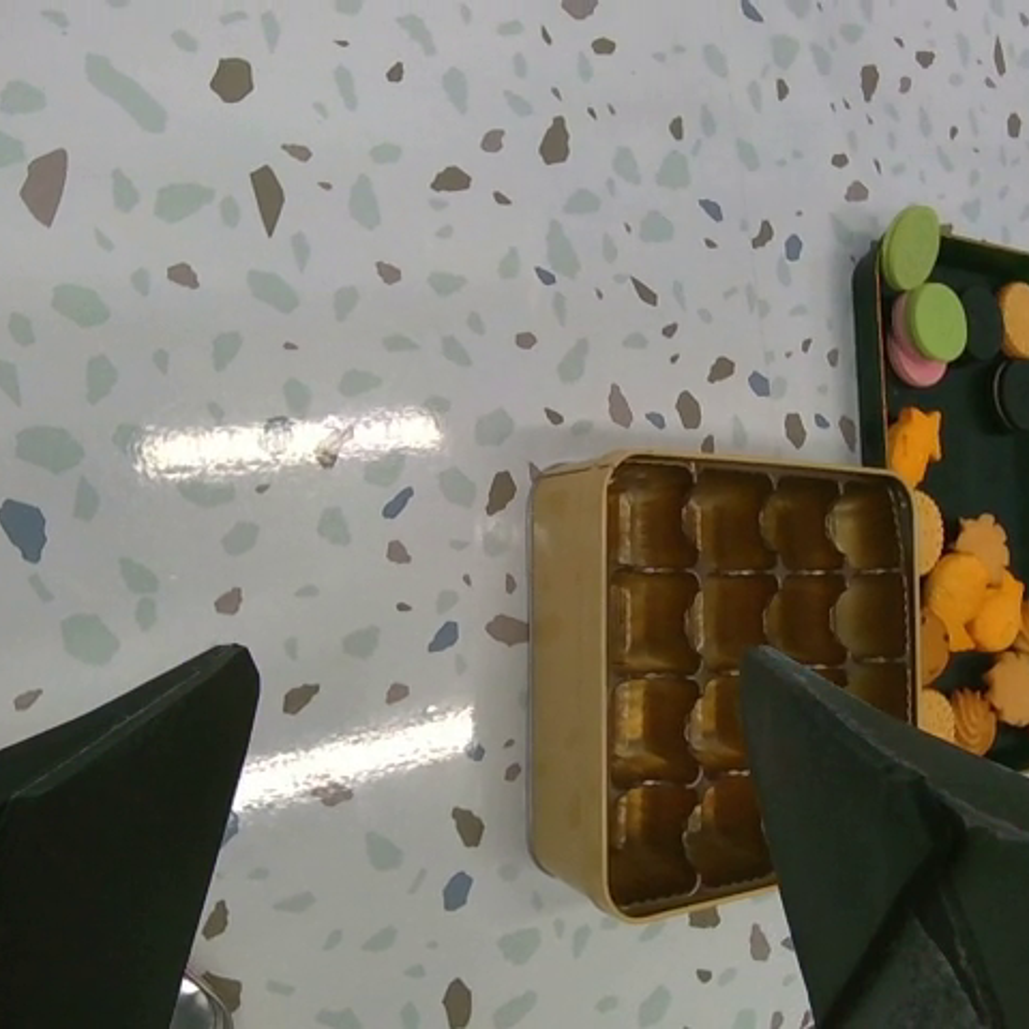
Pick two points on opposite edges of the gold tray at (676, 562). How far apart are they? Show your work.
Real span ≈ 17.9 cm
Edges: (725, 457), (725, 899)
Span in the image = 899 − 457 = 442 px
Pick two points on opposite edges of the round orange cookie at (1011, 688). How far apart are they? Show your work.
Real span ≈ 4.1 cm
Edges: (1011, 652), (1011, 723)
Span in the image = 723 − 652 = 71 px
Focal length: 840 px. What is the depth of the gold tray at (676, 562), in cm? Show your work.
Distance from the camera = focal length × real span / span in the image = 840 × 17.9 / 442 = 34.0 cm
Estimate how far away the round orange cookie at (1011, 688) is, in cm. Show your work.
Distance from the camera = focal length × real span / span in the image = 840 × 4.1 / 71 = 48.5 cm
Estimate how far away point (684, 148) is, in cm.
41.4
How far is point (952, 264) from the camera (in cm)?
50.2
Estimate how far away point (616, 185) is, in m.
0.393
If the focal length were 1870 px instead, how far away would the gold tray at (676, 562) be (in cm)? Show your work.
Distance from the camera = focal length × real span / span in the image = 1870 × 17.9 / 442 = 75.7 cm
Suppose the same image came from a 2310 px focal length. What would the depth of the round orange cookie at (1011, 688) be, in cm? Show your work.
Distance from the camera = focal length × real span / span in the image = 2310 × 4.1 / 71 = 133.4 cm
